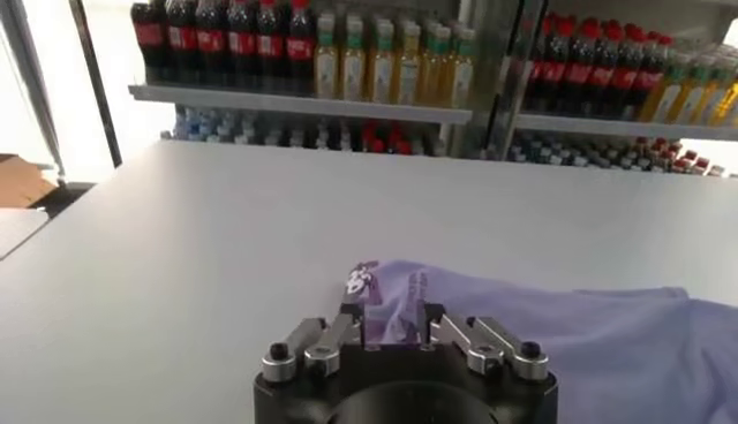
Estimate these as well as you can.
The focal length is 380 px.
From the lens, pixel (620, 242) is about 0.406 m away.
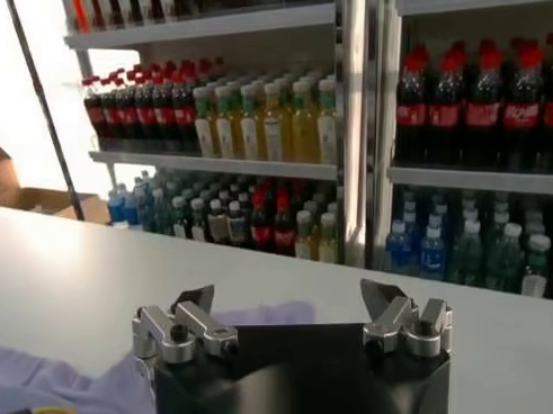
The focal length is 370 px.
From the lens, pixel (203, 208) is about 1.173 m away.
